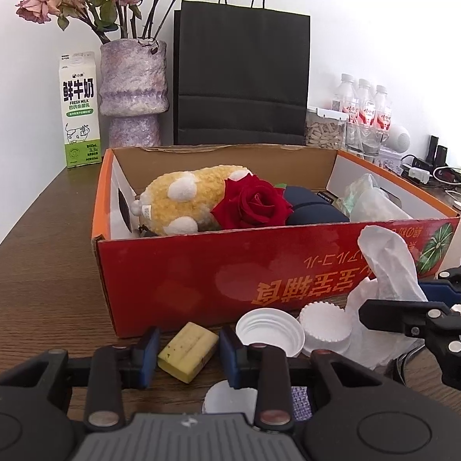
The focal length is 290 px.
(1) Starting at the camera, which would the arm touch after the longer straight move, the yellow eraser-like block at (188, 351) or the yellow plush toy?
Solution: the yellow plush toy
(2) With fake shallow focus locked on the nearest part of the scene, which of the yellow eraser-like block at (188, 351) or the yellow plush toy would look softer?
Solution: the yellow plush toy
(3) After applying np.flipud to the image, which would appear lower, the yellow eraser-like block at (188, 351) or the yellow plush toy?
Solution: the yellow plush toy
